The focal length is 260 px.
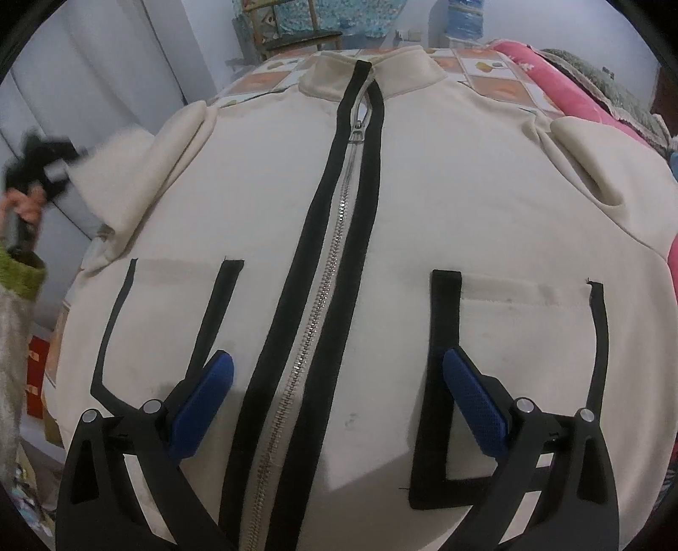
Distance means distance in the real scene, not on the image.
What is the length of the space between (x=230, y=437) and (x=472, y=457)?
11.3 centimetres

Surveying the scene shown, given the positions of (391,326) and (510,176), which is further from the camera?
(510,176)

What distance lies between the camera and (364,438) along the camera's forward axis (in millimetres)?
98

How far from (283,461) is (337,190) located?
6.37 inches

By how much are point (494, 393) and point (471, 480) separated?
5.0cm

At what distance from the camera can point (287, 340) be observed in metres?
0.128

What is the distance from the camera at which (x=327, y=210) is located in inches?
6.35

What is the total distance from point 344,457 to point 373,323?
66mm

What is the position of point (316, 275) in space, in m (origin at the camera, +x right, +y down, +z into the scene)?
(-0.011, -0.003, 0.143)

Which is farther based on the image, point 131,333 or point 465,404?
point 131,333

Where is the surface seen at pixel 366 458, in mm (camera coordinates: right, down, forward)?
(13, 75, 93)

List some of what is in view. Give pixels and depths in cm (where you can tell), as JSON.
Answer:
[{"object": "pink flowered blanket", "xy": [551, 85]}, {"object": "zipper", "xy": [326, 275], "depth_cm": 14.3}, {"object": "tiled orange-and-white sheet", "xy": [487, 85], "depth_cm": 26.0}, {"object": "wooden chair", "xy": [297, 37]}, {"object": "cream zip-up jacket", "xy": [424, 204], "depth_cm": 15.4}, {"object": "raised sleeve", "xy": [127, 182], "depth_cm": 17.9}]

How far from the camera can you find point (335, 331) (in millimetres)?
128

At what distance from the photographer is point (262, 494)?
0.280 ft

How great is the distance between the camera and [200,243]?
0.167 metres

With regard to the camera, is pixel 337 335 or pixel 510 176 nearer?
pixel 337 335

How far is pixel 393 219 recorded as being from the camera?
15.2cm

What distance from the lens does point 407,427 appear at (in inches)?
3.88
